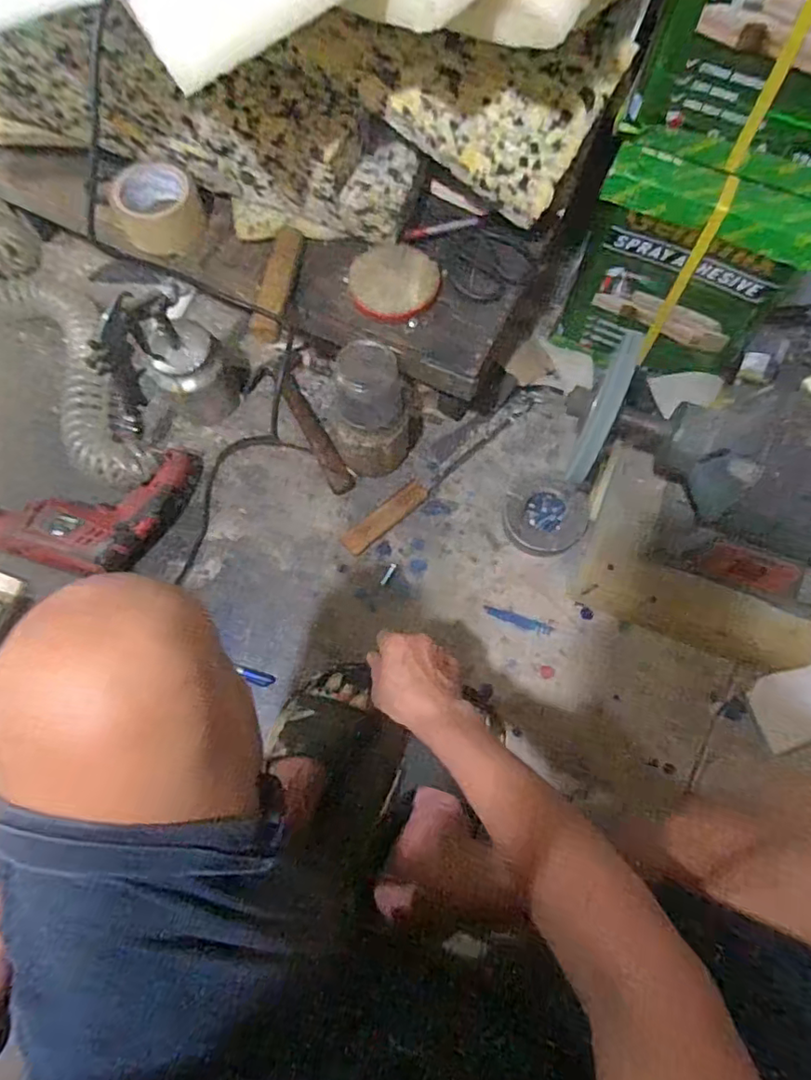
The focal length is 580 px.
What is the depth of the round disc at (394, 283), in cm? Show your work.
Edge pixels: (347, 281), (441, 281)
True size ≈ 11.1 cm
Size in pixels = 441 - 347 = 94 px
Depth = focal length · true size / size in pixels = 580 · 11.1 / 94 = 68.5 cm
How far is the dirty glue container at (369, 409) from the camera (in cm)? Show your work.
Edge pixels: (372, 340), (366, 477)
True size ≈ 17.2 cm
Size in pixels = √((372 - 366)² + (477 - 340)²) = 137 px
Depth = focal length · true size / size in pixels = 580 · 17.2 / 137 = 72.8 cm
